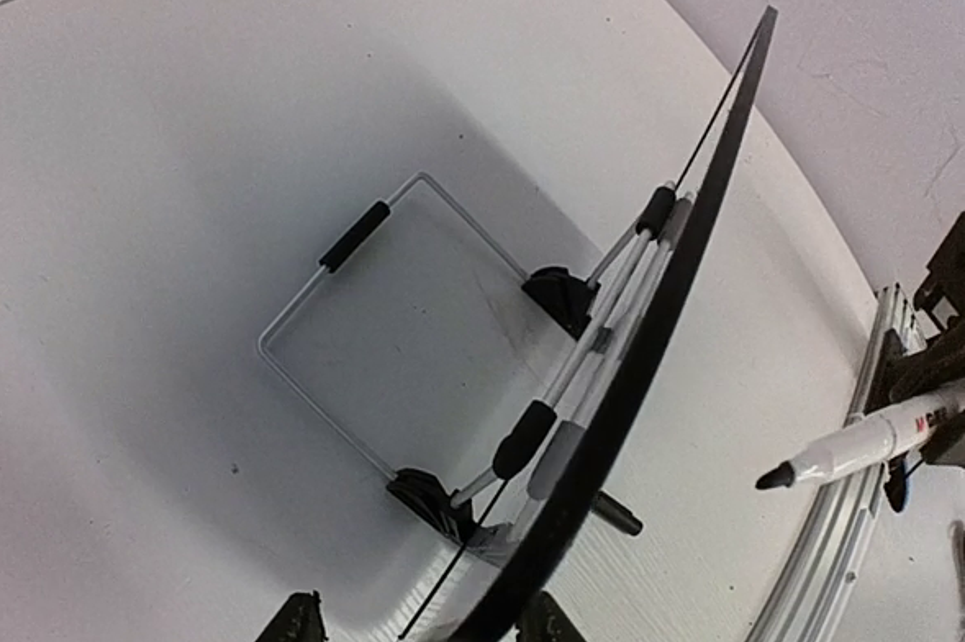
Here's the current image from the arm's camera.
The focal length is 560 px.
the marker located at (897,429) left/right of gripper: right
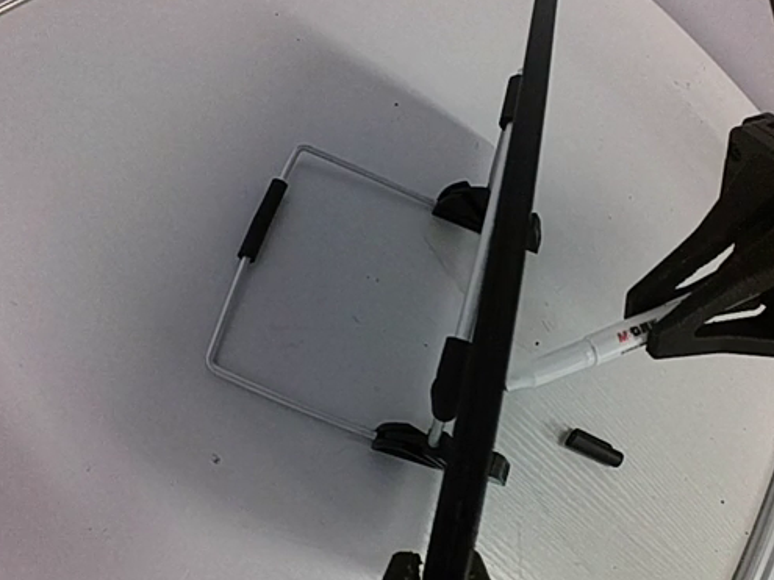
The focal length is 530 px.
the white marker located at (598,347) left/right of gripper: right
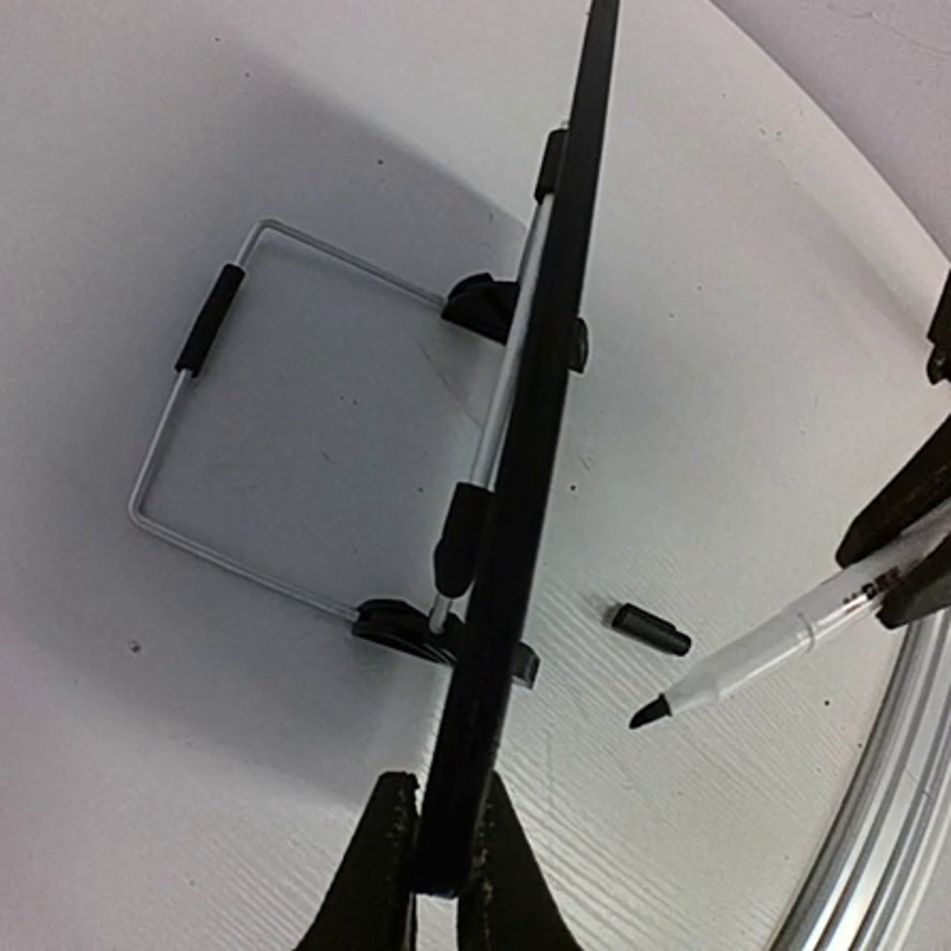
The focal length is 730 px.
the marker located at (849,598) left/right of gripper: right
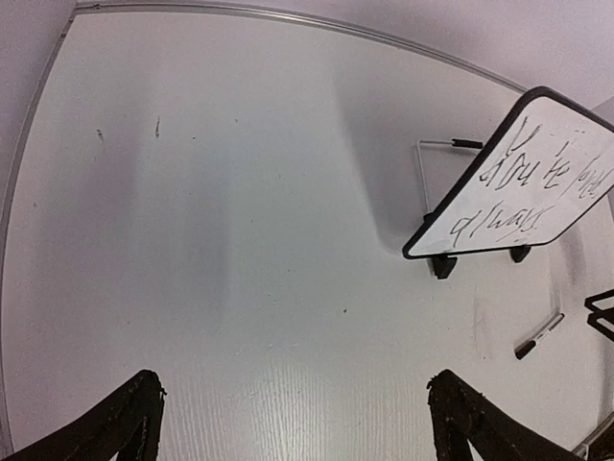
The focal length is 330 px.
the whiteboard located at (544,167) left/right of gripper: right
